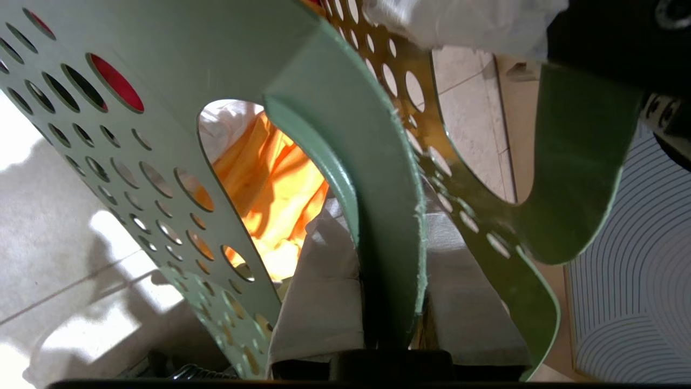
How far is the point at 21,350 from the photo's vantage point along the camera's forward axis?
0.414 metres

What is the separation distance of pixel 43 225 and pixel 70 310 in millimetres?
113

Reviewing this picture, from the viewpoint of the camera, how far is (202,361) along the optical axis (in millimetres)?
543

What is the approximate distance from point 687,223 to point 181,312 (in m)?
0.789

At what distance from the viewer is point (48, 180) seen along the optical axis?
1.365 feet

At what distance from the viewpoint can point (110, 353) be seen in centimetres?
46.9

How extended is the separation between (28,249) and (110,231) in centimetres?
8.2

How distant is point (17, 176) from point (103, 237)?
0.365 ft

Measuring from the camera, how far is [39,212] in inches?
16.29

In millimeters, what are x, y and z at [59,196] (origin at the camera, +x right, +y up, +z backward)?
(-347, -4, -423)

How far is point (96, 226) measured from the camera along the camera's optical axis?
0.450 m

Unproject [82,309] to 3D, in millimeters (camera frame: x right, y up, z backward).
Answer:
(-336, -149, -446)

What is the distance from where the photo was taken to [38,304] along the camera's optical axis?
0.420 meters

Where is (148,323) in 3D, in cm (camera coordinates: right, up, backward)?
(-27.8, -18.4, -49.4)

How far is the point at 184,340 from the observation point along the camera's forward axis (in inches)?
20.68

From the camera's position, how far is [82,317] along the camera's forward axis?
0.447 meters
